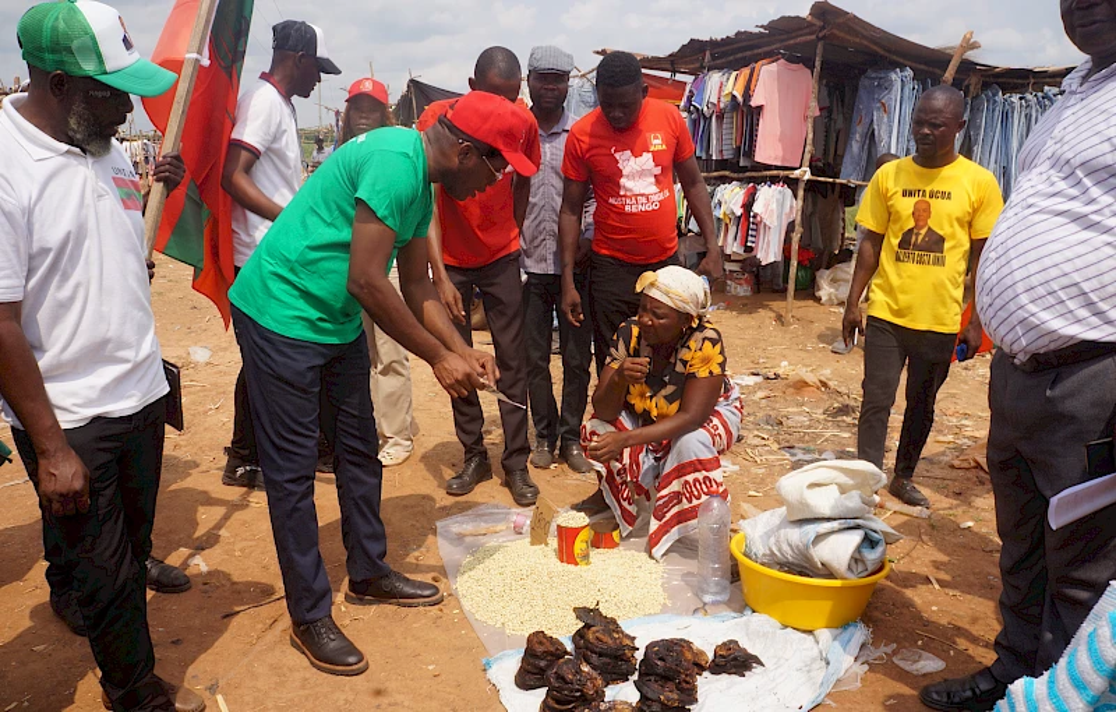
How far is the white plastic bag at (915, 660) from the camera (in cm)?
307.6
